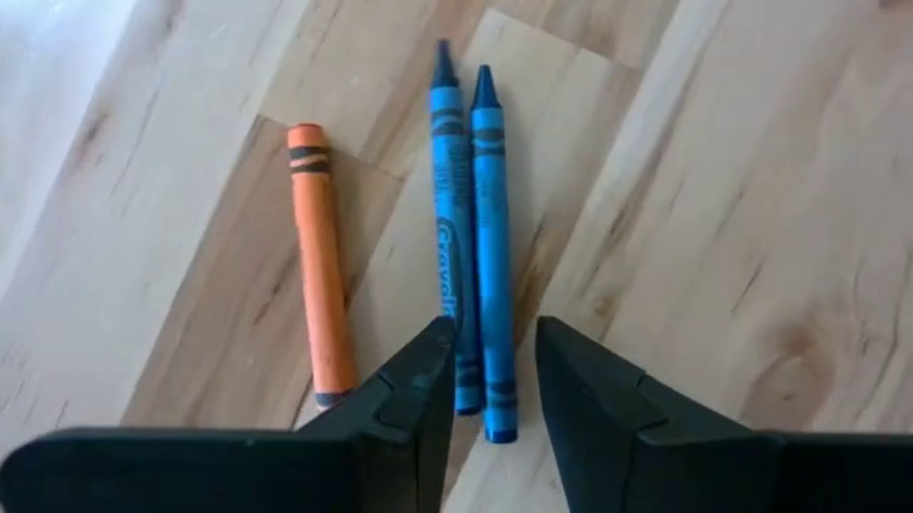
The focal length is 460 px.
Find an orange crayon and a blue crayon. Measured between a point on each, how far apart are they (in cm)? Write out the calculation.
Orange crayon: pixel (321, 257), depth ≈ 11.4 cm
Blue crayon: pixel (488, 271), depth ≈ 11.2 cm
Difference in the image plane ≈ 4.1 cm
Depth difference = 11.4 − 11.2 = 0.2 cm
Straight-line distance = √(difference in the image plane² + depth difference²) = √(4.1² + 0.2²) = 4.1 cm
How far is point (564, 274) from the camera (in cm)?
11.7
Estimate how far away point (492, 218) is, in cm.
11.2
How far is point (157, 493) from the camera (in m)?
0.035
